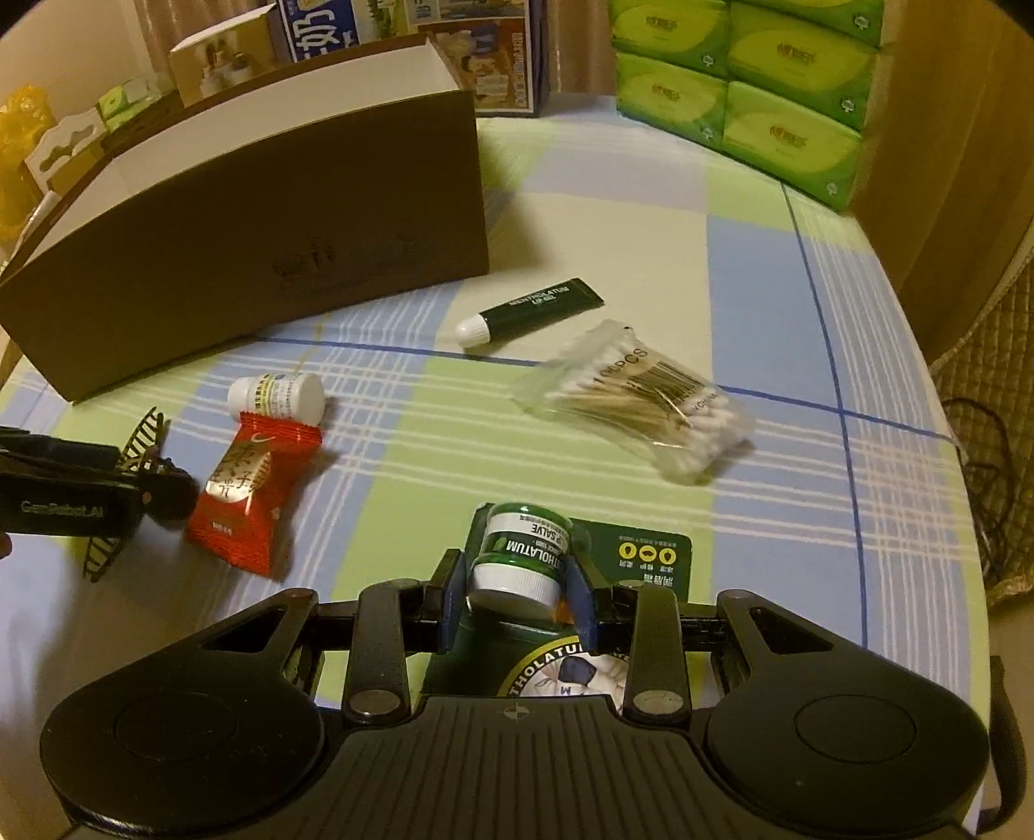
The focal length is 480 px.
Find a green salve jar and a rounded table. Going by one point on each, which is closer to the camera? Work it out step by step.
Green salve jar: at (522, 555), depth ≈ 12.9 cm
Rounded table: at (807, 272), depth ≈ 27.1 cm
Comparison: 12.9 < 27.1
Closer to the camera: green salve jar
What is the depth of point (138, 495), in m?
0.155
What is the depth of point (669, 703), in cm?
5.7
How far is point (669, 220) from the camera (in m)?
0.303
